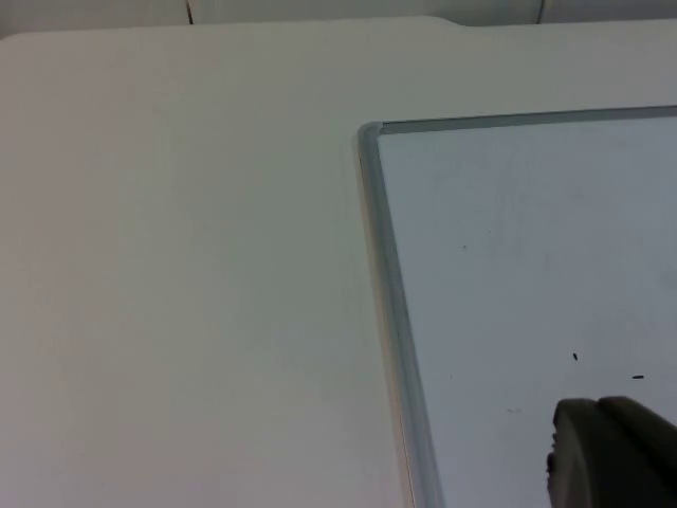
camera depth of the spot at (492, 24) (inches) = 30.8
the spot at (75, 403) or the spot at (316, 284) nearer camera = spot at (75, 403)
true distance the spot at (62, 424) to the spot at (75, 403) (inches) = 0.6
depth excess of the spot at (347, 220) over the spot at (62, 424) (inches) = 4.9
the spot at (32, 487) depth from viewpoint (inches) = 14.8
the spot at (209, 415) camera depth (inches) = 16.1
